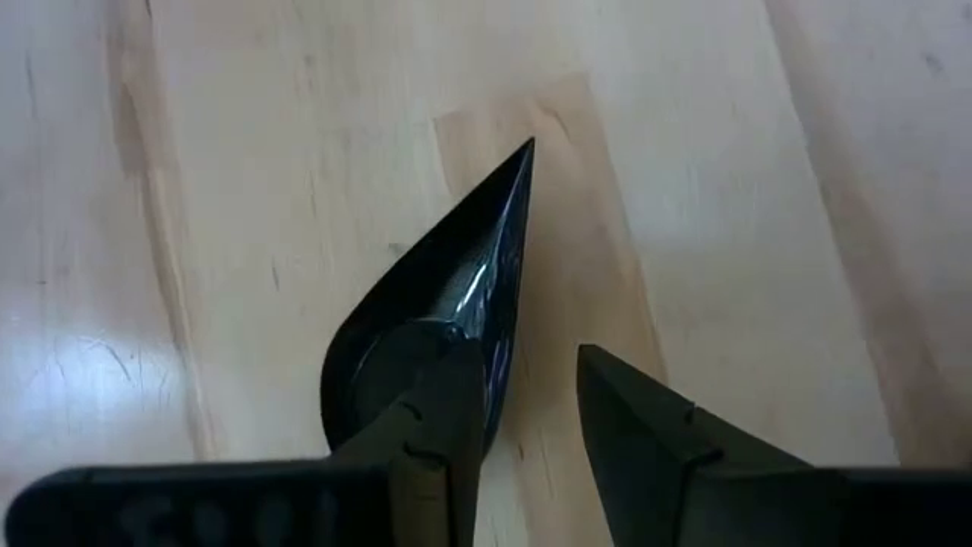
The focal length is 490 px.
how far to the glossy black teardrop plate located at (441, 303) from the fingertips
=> 27 millimetres
